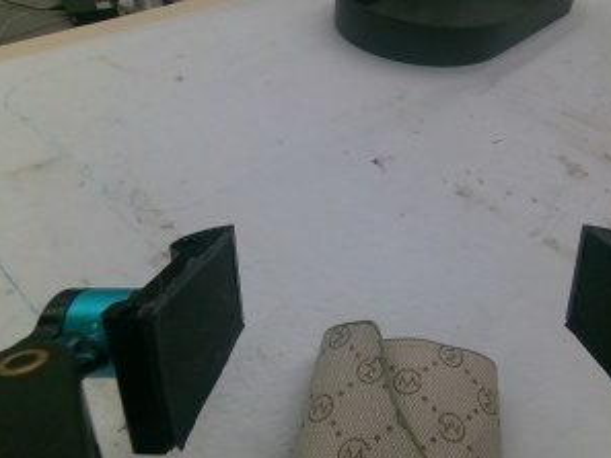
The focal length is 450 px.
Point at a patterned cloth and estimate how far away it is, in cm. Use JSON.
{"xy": [398, 417], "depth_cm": 12.2}
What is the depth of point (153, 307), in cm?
6.9
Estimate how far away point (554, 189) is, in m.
0.249
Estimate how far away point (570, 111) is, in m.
0.311
